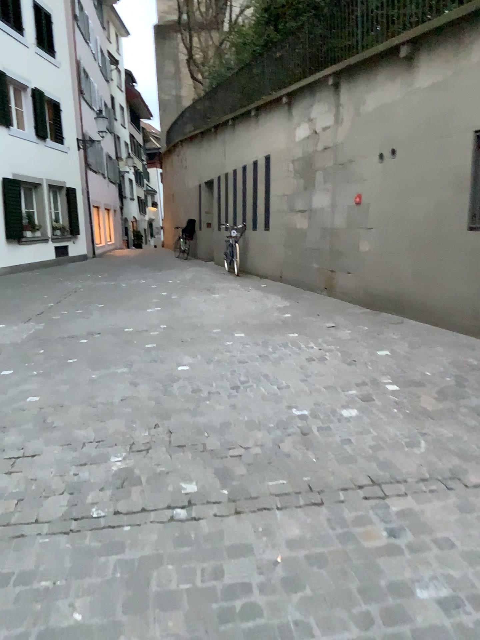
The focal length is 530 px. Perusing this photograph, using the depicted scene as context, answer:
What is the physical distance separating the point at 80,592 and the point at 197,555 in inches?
17.0

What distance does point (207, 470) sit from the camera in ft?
8.81

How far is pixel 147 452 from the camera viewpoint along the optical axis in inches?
115

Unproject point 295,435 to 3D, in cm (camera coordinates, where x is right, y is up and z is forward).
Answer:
(32, -70, 305)

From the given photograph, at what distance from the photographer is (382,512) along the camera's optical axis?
220 cm

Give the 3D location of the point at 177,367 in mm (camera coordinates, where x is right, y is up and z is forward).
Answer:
(-530, -470, 4559)

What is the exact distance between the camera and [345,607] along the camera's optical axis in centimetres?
168

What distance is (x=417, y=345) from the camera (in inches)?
194

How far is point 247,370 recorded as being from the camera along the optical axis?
14.4ft

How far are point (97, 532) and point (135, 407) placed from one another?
4.89ft

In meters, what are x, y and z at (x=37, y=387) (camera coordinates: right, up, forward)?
(-1.60, -0.59, 4.20)

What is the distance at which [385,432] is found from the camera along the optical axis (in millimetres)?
3000

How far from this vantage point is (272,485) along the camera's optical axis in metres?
2.50

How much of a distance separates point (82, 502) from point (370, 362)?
272cm

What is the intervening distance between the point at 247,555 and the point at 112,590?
50 centimetres

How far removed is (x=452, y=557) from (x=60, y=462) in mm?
1992

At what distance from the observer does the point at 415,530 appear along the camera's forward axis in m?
2.07

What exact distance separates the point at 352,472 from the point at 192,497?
78cm
